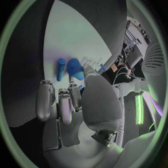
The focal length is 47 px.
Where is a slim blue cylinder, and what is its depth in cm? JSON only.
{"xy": [60, 69], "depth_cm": 8.5}
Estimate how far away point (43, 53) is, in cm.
5.3
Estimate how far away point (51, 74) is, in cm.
9.9
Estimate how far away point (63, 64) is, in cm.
7.9
